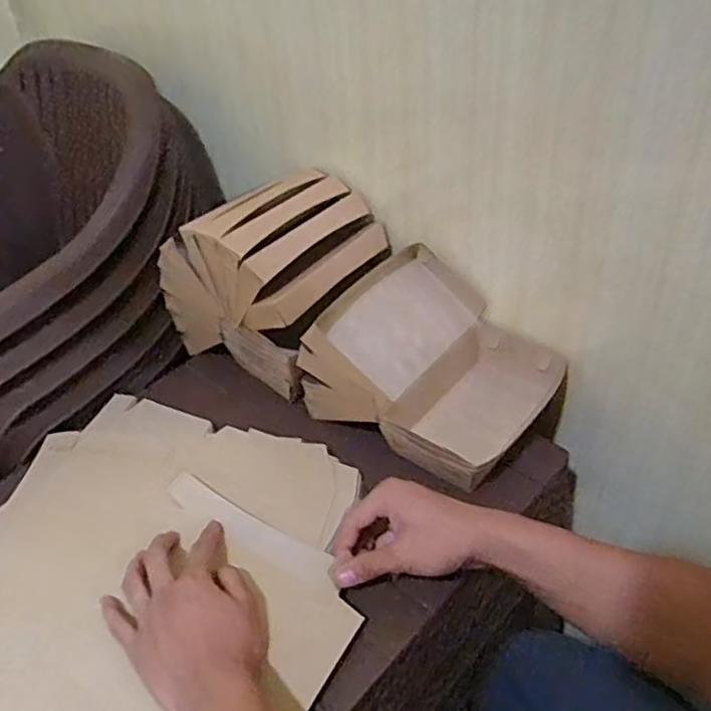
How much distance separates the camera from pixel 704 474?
0.615 m

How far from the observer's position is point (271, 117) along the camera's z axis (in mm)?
835

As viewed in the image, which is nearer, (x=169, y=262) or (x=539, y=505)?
(x=539, y=505)

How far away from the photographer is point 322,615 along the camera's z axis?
53.6 centimetres

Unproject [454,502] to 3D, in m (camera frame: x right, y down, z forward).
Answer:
(0.081, 0.121, 0.535)

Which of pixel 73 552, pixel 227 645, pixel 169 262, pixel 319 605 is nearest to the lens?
pixel 227 645

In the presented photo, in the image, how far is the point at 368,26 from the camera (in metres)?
0.651

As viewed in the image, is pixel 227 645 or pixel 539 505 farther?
pixel 539 505

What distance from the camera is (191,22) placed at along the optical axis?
0.839 m

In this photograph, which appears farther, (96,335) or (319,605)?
(96,335)

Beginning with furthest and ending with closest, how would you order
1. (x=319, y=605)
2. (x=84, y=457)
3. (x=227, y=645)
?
(x=84, y=457) → (x=319, y=605) → (x=227, y=645)

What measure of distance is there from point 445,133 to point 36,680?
62.2 centimetres

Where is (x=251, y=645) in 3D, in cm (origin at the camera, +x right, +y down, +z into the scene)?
(-7.8, 21.6, 48.5)

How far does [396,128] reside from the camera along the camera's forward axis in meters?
0.710

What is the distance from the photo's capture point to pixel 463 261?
708 mm

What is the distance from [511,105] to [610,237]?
0.148 metres

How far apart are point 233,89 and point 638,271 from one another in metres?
0.572

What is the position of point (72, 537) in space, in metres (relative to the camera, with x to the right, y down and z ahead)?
(-0.264, 0.171, 0.608)

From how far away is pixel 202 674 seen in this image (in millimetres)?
457

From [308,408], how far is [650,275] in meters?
0.366

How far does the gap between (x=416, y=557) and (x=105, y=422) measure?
0.406 metres

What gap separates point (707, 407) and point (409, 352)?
284 mm

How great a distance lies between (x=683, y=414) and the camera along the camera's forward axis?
24.09 inches
